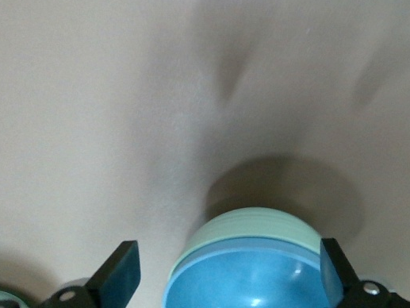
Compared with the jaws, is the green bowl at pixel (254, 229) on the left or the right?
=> My answer: right.
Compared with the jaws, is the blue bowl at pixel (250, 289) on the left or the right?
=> My answer: right.
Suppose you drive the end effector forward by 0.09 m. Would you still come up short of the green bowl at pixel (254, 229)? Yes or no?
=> No
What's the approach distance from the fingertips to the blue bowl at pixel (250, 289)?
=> About 0.092 m along the axis.
